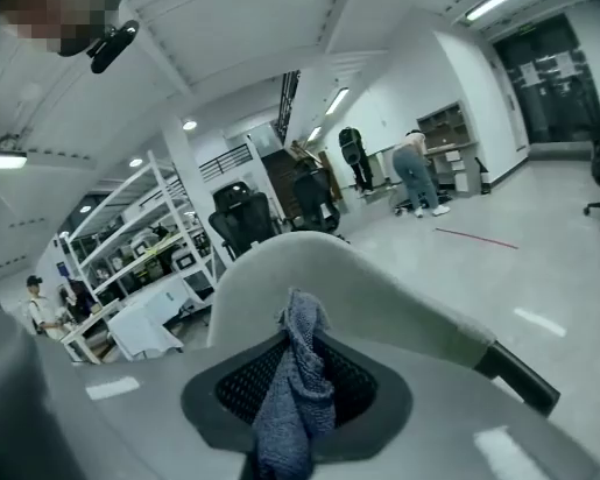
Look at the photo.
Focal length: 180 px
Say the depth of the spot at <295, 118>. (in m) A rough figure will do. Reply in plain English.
Close to 4.4 meters.

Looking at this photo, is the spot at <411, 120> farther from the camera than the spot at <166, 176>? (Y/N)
Y

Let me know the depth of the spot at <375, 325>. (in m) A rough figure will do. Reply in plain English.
I'd estimate 0.3 meters.

